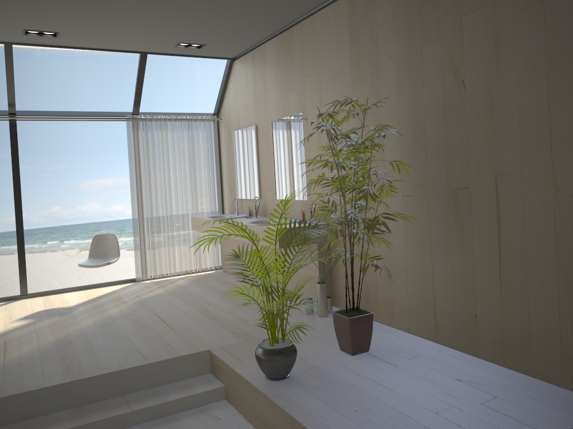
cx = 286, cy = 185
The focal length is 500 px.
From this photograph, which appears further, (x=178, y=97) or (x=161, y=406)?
(x=178, y=97)

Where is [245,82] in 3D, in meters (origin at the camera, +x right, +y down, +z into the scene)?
(-0.49, -1.24, 5.98)

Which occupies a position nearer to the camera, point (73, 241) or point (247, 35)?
point (247, 35)

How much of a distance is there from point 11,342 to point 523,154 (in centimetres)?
406

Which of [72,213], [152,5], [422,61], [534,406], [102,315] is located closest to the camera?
[534,406]

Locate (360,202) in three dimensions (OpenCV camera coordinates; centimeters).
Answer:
(50, 12, 336)

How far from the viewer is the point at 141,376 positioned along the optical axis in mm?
3361

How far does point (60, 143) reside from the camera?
1523 centimetres

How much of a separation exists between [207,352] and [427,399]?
5.35ft

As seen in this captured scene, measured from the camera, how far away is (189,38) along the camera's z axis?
17.3 ft

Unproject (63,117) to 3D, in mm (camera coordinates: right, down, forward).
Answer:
(-2599, -785, 5773)

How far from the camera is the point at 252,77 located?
5.81 metres

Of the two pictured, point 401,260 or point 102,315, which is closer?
point 401,260

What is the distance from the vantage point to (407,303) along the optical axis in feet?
12.2

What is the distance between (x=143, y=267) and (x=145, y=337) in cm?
237

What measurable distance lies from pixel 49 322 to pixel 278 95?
3149mm

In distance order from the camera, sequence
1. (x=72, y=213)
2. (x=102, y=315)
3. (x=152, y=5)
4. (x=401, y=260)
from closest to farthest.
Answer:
(x=401, y=260) → (x=152, y=5) → (x=102, y=315) → (x=72, y=213)

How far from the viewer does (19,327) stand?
14.7ft

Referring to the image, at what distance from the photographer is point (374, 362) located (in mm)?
3188

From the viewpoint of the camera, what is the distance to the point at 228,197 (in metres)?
6.69

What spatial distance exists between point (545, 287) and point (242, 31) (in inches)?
146

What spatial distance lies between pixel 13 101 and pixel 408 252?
15.1 feet

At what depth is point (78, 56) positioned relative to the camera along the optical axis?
50.7ft
